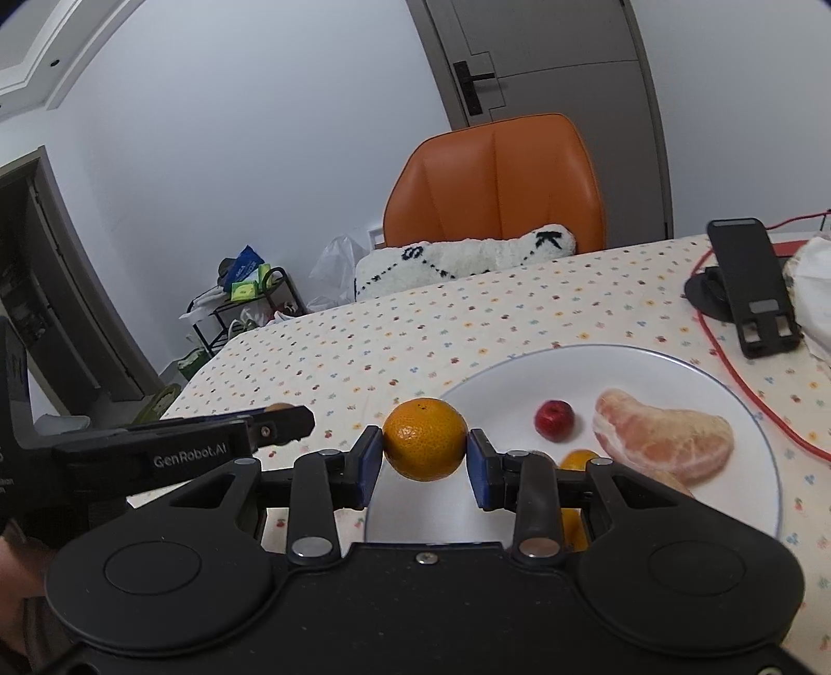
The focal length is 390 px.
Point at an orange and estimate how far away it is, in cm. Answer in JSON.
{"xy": [425, 434], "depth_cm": 13.4}
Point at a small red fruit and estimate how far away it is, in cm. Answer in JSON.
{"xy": [555, 416], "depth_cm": 21.6}
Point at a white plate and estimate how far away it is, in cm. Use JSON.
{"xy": [500, 399], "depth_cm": 24.1}
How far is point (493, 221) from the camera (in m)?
0.755
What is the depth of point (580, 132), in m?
1.327
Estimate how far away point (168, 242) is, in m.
1.890
